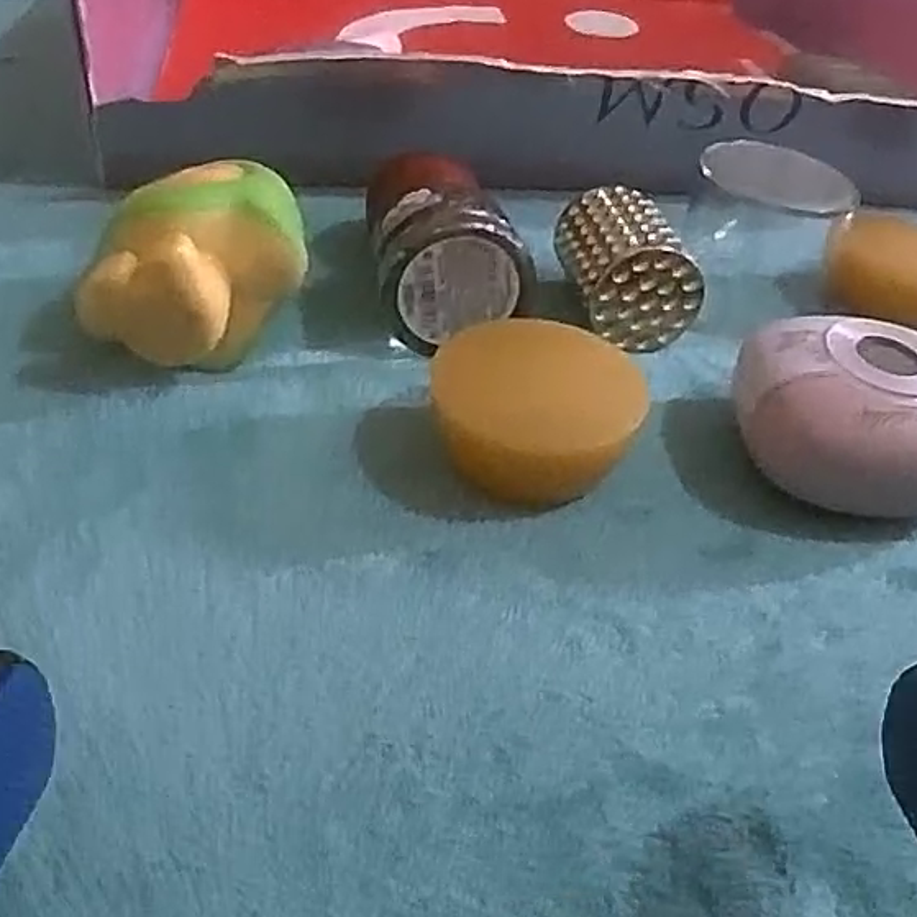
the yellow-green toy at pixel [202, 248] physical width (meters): 0.03
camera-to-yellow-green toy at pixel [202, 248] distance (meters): 0.17
